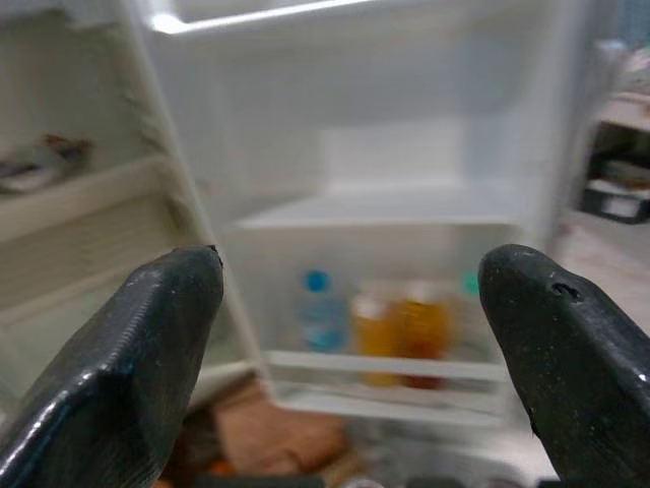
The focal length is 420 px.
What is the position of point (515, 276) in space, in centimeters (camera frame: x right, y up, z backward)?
(3.9, -0.7, -8.5)

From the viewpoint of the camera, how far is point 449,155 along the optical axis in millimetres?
451

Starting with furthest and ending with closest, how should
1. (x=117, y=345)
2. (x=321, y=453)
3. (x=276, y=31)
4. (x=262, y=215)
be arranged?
1. (x=321, y=453)
2. (x=262, y=215)
3. (x=276, y=31)
4. (x=117, y=345)

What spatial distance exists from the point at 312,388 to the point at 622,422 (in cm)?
61.0

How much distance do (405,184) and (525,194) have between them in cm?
13.6

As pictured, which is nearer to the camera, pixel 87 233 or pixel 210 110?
pixel 210 110

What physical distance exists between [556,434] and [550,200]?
377 mm

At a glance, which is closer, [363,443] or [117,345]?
[117,345]

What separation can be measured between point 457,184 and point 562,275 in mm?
397

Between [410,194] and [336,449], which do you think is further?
[336,449]

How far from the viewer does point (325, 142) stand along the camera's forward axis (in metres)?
0.468

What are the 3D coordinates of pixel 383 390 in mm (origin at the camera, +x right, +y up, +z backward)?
(83, -218, -607)

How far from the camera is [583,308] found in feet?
0.223

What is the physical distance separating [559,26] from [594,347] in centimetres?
32.4

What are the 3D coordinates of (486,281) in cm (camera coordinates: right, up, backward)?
(3.8, -0.9, -9.7)

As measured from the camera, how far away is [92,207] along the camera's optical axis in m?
0.768

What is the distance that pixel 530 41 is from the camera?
326mm

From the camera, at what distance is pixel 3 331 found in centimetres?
61.1

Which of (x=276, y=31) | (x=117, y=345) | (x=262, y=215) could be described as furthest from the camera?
(x=262, y=215)

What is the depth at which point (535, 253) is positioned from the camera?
86mm

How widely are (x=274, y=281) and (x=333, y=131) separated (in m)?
0.224

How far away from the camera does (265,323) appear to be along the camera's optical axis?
586 millimetres

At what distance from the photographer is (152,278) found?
0.073 meters
